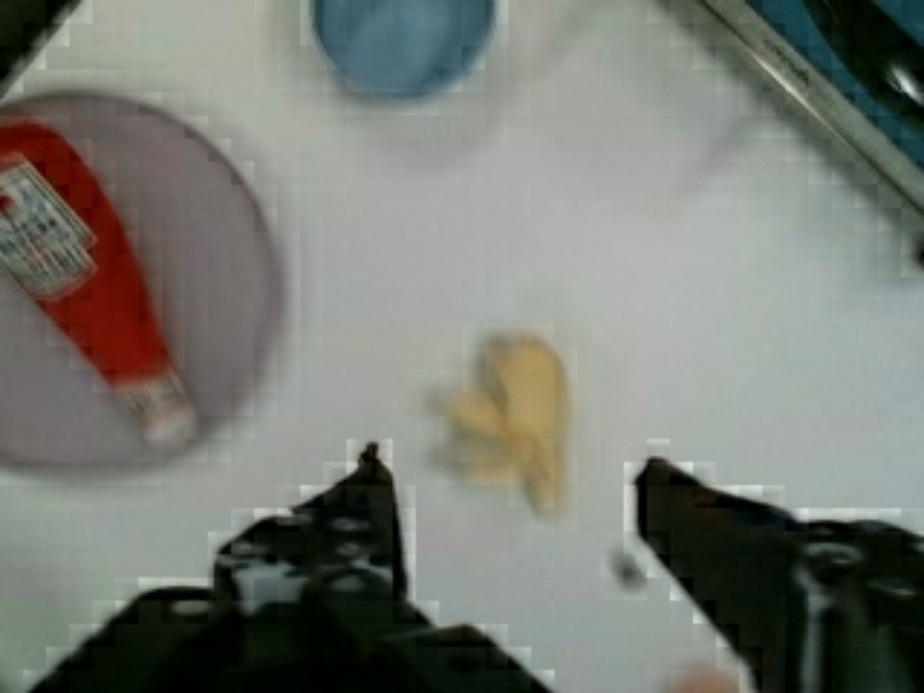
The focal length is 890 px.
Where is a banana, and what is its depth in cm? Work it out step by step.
Position in the image: (515, 414)
Opposite edges: (504, 481), (510, 337)
Span in the image = sqrt((510 - 504)**2 + (481 - 337)**2) = 144 px
Real span ~ 9.2 cm
Depth = focal length * real span / span in the image = 890 * 9.2 / 144 = 56.9 cm
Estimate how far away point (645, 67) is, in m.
0.567
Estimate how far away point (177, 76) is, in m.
0.565
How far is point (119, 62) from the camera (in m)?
0.564
